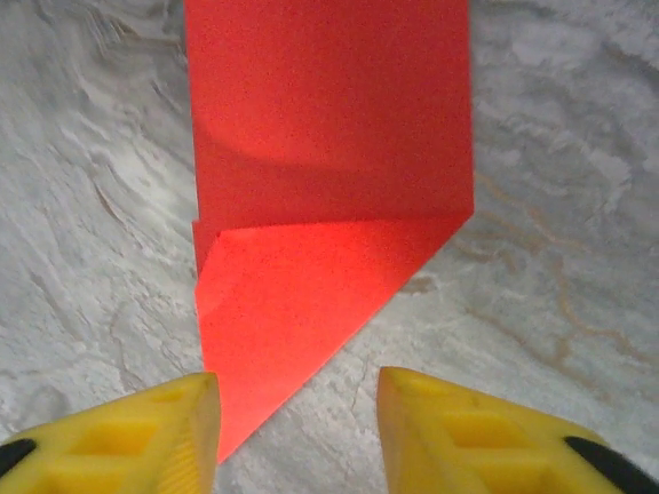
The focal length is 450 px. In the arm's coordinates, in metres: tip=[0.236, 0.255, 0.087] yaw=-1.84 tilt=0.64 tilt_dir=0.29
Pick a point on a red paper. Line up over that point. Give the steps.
Red paper: pixel (330, 50)
Spot straight below the gripper: (373, 336)
Error right in the picture ≈ -0.009 m
Error up in the picture ≈ 0.101 m
Picture right, in the arm's axes = (cos(yaw), sin(yaw)) = (cos(-1.84), sin(-1.84)) = (-0.266, -0.964)
Picture up, in the arm's axes = (-sin(yaw), cos(yaw)) = (0.964, -0.266)
Move = error right · picture right + error up · picture up = -0.009 · (-0.266, -0.964) + 0.101 · (0.964, -0.266) = (0.100, -0.018) m
Goal = tip + move = (0.236, 0.255) + (0.100, -0.018) = (0.336, 0.237) m
Distance to move = √(0.100² + (-0.018)²) = 0.102 m
Lined up before moving (within 0.02 m)? 0.102 ≥ 0.02, so no
